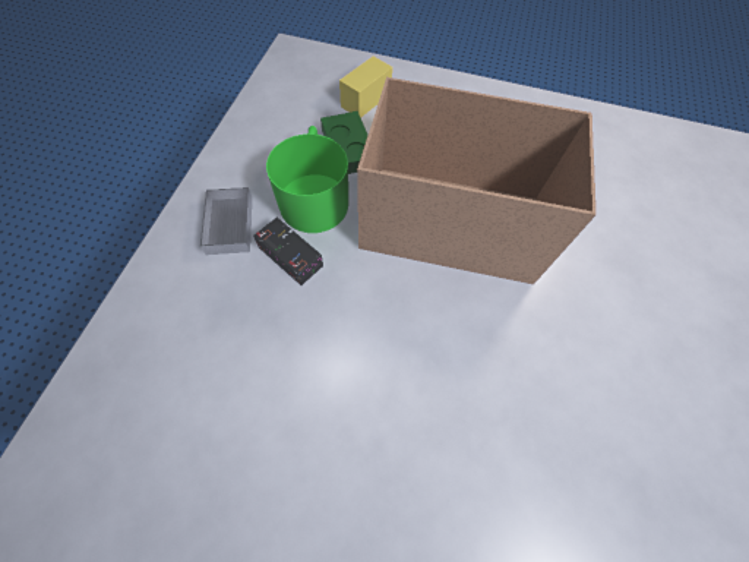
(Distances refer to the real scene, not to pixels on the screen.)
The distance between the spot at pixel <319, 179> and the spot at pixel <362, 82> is 15.6 cm.
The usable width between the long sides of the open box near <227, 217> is 4.8 cm.
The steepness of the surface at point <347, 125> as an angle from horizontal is 7°.
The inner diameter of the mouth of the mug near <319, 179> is 8.9 cm.
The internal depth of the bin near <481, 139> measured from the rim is 13.6 cm.
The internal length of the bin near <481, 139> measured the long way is 20.8 cm.
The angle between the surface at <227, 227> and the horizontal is 0°.
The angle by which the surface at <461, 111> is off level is 90°.
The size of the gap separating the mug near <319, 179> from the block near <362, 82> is 9.2 cm.
